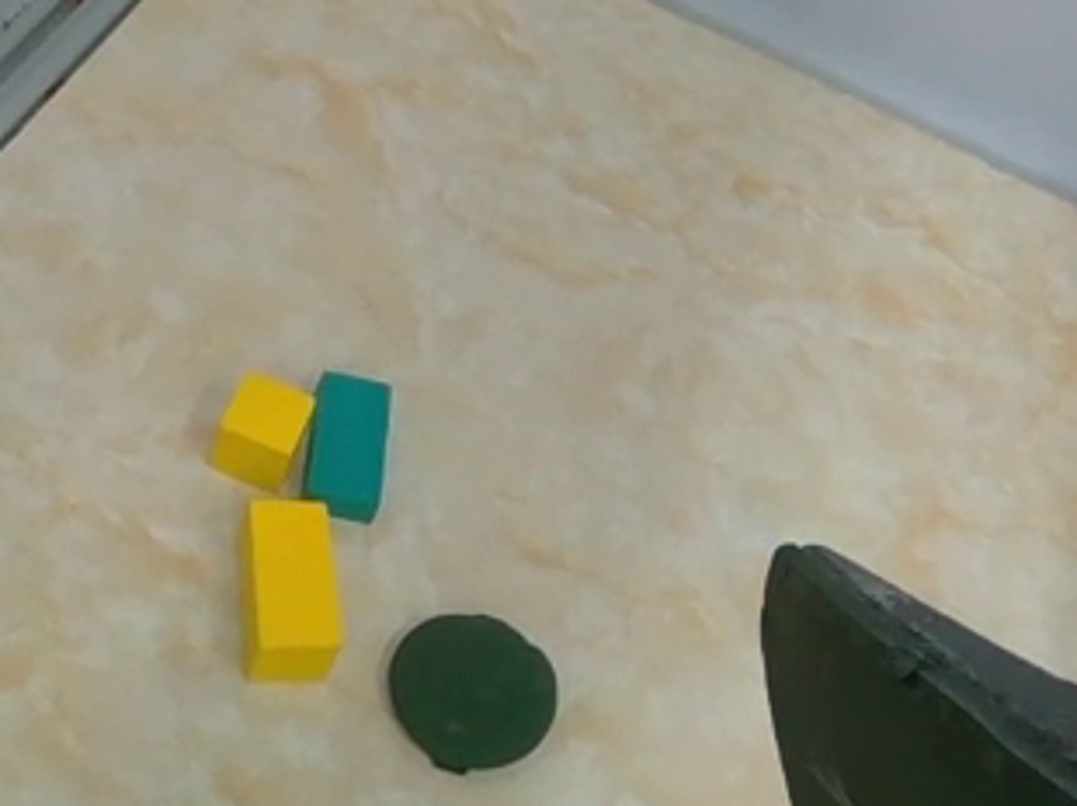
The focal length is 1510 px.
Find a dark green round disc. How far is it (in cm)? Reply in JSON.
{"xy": [470, 682], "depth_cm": 46.5}
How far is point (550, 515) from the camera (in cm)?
51.7
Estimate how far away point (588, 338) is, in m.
0.568
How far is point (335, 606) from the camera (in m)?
0.452
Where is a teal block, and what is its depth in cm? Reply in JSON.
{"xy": [349, 404], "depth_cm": 51.1}
